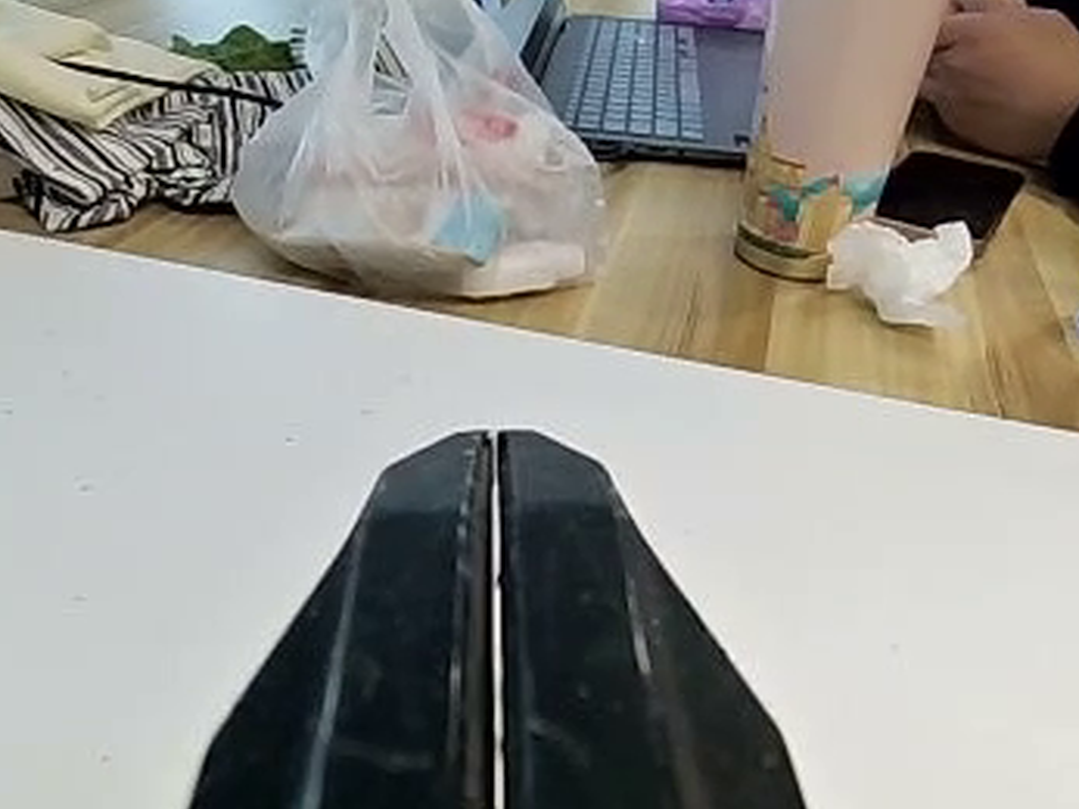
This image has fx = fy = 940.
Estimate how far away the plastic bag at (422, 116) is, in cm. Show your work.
True size ≈ 16.8 cm
Opposite edges: (310, 67), (606, 197)
Size in the image = √((606 − 310)² + (197 − 67)²) = 323 px
Depth = focal length × true size ÷ size in the image = 940 × 16.8 ÷ 323 = 48.9 cm
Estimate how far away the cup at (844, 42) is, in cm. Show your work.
True size ≈ 7.6 cm
Opposite edges: (770, 14), (921, 71)
Size in the image = √((921 − 770)² + (71 − 14)²) = 161 px
Depth = focal length × true size ÷ size in the image = 940 × 7.6 ÷ 161 = 44.4 cm
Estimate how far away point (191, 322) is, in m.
0.417
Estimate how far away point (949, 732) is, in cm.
25.9
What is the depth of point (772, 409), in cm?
38.1
